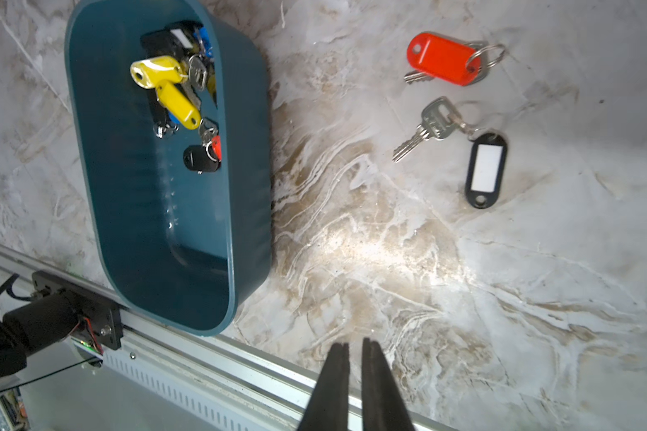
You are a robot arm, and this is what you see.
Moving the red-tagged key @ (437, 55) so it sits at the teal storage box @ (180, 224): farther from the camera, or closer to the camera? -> farther
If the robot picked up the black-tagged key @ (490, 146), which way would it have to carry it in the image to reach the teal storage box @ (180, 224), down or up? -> down
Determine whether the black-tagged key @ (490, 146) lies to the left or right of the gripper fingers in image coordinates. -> right
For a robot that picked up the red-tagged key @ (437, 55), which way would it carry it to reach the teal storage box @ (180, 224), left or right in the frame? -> left
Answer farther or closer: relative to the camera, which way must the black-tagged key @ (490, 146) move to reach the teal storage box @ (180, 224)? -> farther
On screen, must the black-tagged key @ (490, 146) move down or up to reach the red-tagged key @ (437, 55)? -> up
